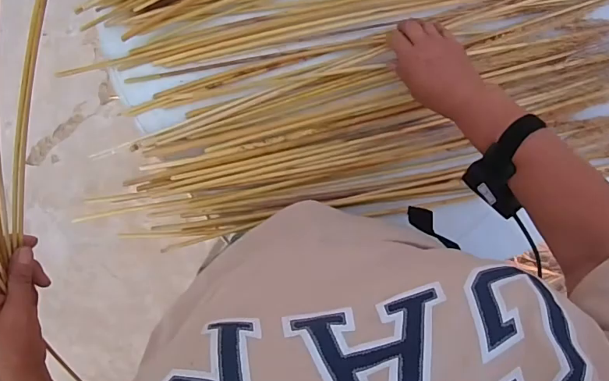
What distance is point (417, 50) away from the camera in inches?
18.85

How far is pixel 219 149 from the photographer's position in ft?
1.87

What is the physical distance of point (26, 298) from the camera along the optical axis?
31.7 cm

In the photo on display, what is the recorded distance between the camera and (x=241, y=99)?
572mm

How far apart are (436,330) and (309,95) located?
398 mm

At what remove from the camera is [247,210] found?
58.3 centimetres

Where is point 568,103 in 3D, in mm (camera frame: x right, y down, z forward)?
(363, -109, 581)

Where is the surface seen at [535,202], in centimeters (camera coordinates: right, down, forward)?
(19.9, 1.6, 38.3)

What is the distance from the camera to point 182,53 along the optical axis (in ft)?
1.86

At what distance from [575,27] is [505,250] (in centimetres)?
32.5

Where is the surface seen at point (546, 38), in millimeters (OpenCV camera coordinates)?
(330, -197, 568)

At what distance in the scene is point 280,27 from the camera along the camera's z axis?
56.7 cm

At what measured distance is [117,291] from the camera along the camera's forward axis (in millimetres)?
1313

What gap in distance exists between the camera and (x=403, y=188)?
0.58 meters
